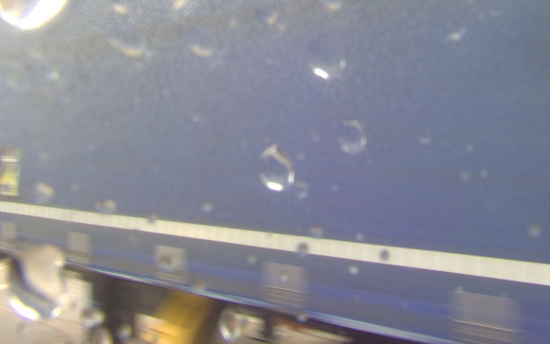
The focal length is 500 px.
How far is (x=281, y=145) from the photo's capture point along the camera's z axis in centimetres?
164

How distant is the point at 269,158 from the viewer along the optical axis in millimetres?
1668

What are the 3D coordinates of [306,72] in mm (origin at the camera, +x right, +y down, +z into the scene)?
(93, -273, 1407)

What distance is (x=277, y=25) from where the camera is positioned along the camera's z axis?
1.49m

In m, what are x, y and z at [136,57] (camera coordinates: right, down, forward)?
(-0.55, -0.44, 2.02)

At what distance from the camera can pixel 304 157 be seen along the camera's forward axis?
4.71 ft

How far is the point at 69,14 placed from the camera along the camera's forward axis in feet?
7.45

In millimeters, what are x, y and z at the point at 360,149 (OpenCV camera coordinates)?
(226, -57, 1278)

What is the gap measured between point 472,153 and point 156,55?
4.14 ft

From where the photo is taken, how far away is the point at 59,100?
231cm

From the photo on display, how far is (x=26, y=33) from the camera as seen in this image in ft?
8.05

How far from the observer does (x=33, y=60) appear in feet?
8.04

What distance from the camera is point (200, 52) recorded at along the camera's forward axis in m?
1.63
